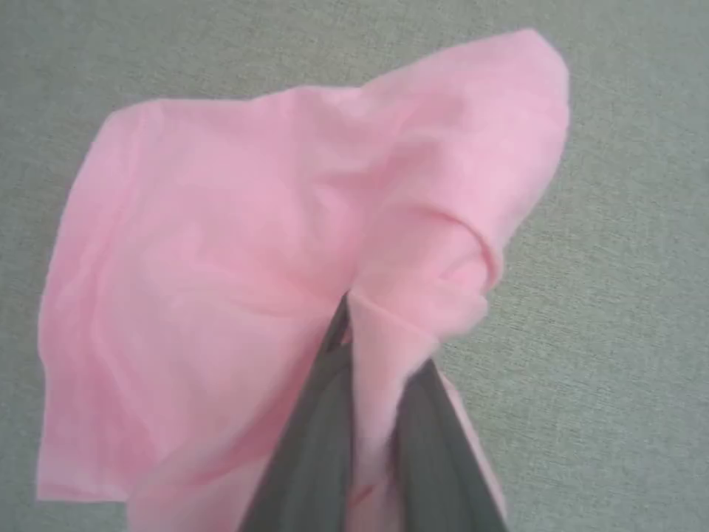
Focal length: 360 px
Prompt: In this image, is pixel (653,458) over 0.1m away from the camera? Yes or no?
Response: yes

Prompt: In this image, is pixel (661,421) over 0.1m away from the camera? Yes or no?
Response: yes

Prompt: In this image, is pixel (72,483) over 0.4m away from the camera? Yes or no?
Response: no

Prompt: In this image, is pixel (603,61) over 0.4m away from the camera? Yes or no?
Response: no

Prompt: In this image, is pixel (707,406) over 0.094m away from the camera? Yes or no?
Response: yes

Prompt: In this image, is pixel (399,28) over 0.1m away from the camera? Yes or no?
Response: yes

